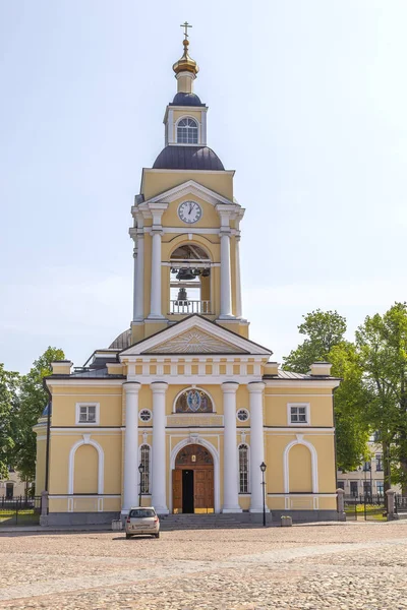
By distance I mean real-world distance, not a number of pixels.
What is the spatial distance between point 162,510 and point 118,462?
3.42 meters

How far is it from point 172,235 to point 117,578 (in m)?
28.7

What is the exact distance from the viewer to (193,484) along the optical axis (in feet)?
128

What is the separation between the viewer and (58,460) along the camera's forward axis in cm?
3875

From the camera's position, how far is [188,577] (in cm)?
1555

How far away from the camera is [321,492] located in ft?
131

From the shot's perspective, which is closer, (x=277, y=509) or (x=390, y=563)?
(x=390, y=563)

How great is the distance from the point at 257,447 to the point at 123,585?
24.5 m

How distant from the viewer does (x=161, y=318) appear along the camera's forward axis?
135 ft

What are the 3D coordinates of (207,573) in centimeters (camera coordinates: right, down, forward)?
(7, 546, 1620)

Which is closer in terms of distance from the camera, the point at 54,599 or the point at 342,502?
the point at 54,599

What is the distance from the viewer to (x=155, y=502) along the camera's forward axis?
3769cm

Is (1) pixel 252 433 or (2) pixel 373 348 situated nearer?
(1) pixel 252 433

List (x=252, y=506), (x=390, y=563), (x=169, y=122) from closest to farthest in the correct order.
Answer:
(x=390, y=563), (x=252, y=506), (x=169, y=122)

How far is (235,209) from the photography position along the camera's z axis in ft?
142

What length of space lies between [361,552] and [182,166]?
27746 mm

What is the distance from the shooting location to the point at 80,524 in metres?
38.1

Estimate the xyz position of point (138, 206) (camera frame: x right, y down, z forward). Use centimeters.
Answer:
(-348, -529, 4306)

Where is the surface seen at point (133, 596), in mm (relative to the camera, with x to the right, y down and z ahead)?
(-1144, 4784, 13117)

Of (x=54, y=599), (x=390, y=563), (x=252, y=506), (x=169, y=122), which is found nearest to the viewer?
(x=54, y=599)

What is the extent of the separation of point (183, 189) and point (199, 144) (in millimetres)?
3770

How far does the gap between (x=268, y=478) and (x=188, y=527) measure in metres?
5.92

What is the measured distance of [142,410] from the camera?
3906cm
